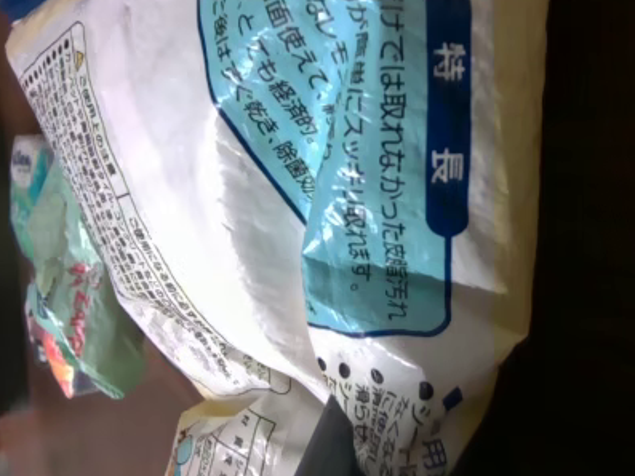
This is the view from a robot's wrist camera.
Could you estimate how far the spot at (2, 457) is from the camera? The spot at (2, 457) sits about 1021 mm away.
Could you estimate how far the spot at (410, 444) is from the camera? The spot at (410, 444) sits about 70 mm away.
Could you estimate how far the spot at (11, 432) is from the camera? The spot at (11, 432) sits about 820 mm away.
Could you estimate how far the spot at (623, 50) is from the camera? The spot at (623, 50) sits about 73 mm away.
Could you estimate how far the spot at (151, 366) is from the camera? The spot at (151, 366) sits about 265 mm away.
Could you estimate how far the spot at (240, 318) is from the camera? The spot at (240, 318) sits about 117 mm away.
